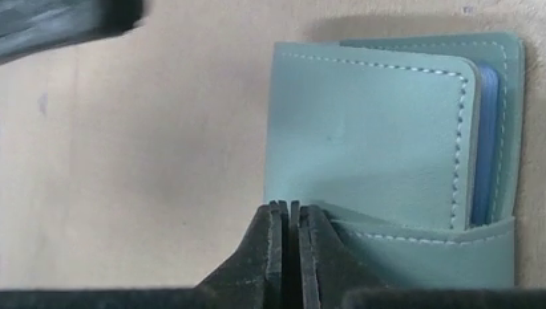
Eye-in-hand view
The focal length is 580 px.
### Determine whether the spot at pixel <532, 33> is positioned at a distance of less than 26 cm from the camera.
yes

### Compute the norm of the vector from the spot at pixel <533, 70> to the spot at pixel <532, 33>.
Roughly 0.8 cm in a straight line.

### Which has the larger distance to the camera, the spot at pixel <12, 86> or the spot at pixel <533, 70>?
The spot at pixel <12, 86> is deeper.

### I'd like the distance from the camera to the spot at pixel <299, 198>.
15.0 cm or so.

### What's the camera's distance to the spot at pixel <294, 5>?
17.7 cm.

### Do you think the spot at pixel <492, 216> or the spot at pixel <55, 177> is closer to the camera?
The spot at pixel <492, 216> is closest.

